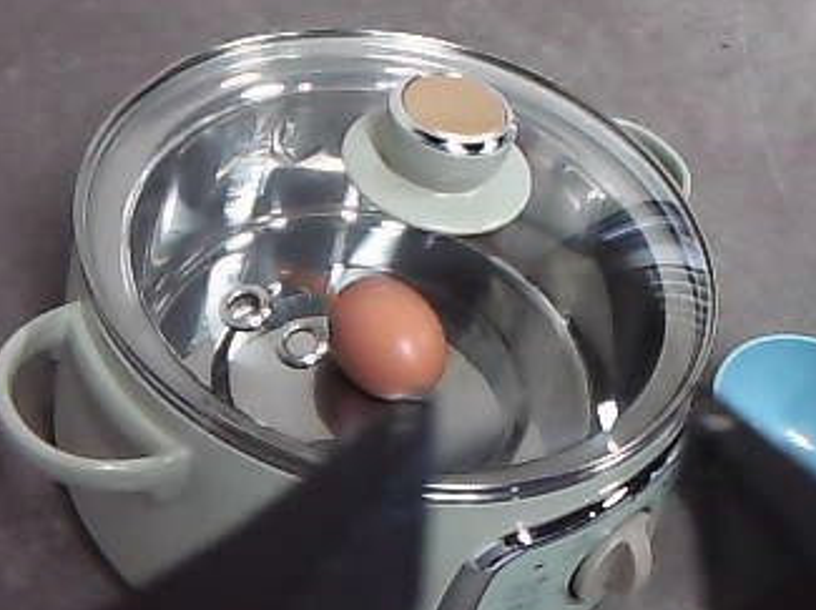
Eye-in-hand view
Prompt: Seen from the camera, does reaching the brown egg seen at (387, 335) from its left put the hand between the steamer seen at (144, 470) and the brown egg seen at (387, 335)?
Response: yes

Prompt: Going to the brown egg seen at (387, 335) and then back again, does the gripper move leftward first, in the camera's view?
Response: yes

